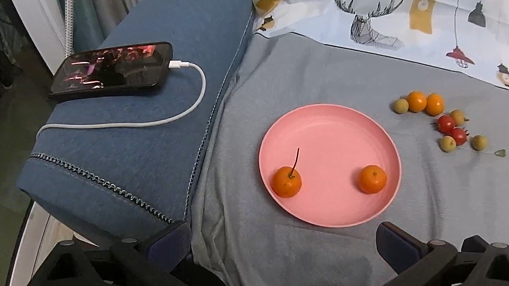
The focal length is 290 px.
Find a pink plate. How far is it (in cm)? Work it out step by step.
Pixel: (336, 139)
Edges: (259, 165), (400, 165)
Size in the image = 400 - 259 = 141 px
Real size ~ 19.9 cm
Depth = focal length * real size / size in the image = 290 * 19.9 / 141 = 40.9 cm
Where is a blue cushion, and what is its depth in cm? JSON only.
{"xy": [110, 183], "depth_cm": 22.9}
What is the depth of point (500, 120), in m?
0.461
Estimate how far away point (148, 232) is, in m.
0.248
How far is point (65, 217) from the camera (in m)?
0.223
